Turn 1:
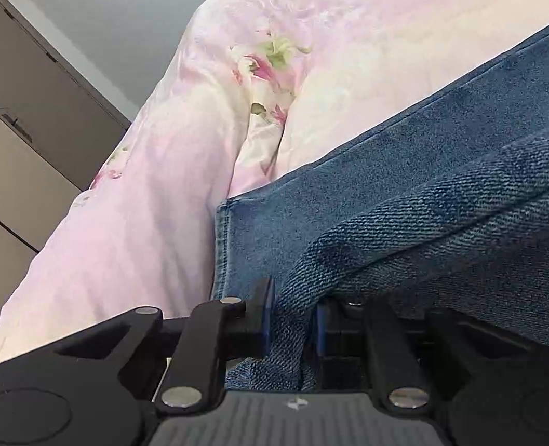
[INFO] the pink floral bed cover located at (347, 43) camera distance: 43.0 centimetres
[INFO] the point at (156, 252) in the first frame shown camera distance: 33.0 centimetres
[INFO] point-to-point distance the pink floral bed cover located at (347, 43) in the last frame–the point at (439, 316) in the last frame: 41.9 centimetres
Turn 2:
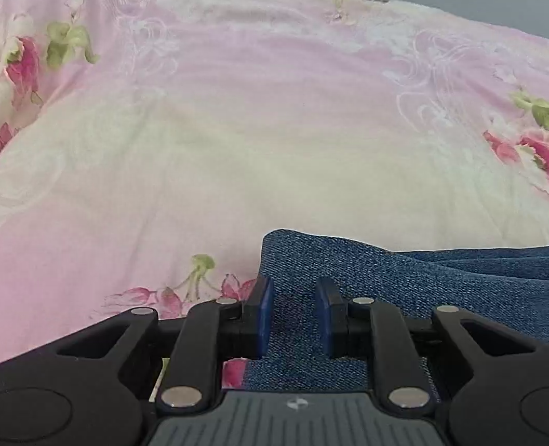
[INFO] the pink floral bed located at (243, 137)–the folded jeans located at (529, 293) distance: 22.3 centimetres
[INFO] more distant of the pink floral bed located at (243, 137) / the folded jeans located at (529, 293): the pink floral bed
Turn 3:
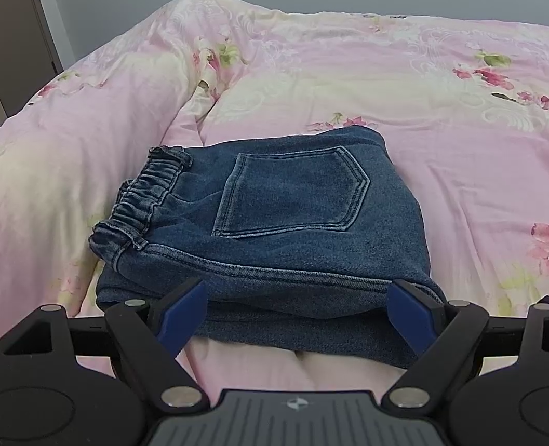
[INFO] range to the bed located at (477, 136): 47.5 centimetres
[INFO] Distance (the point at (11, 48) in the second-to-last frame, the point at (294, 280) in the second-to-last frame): 39.4 centimetres
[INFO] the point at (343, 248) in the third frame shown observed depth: 30.1 centimetres
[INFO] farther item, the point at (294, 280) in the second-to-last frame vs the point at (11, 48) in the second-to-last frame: the point at (11, 48) in the second-to-last frame
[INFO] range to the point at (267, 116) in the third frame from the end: 44.9 centimetres
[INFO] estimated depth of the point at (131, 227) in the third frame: 33.7 centimetres
